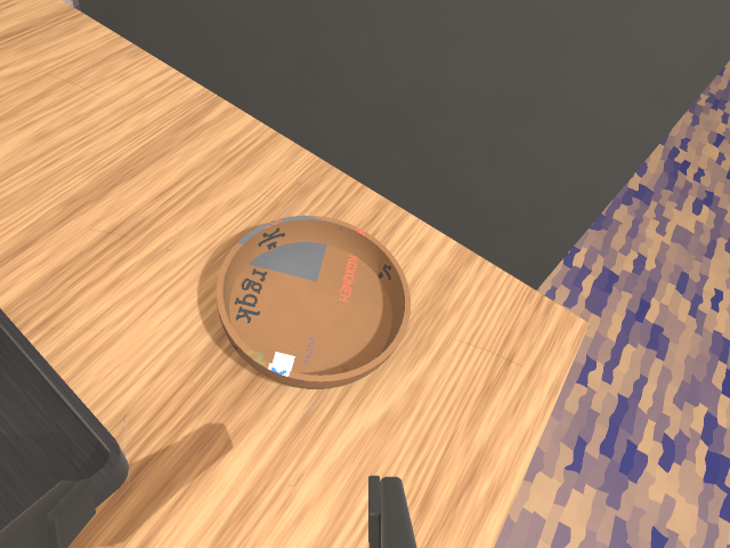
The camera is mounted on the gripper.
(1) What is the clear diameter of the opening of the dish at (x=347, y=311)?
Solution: 7.4 cm
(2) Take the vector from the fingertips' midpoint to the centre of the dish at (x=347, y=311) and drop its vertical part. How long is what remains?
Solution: 9.4 cm
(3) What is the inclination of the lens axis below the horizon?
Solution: 54 degrees
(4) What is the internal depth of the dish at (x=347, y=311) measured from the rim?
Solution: 1.3 cm
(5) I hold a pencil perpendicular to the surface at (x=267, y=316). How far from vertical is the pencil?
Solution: 0 degrees
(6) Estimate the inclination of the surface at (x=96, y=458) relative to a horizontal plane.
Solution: 0 degrees
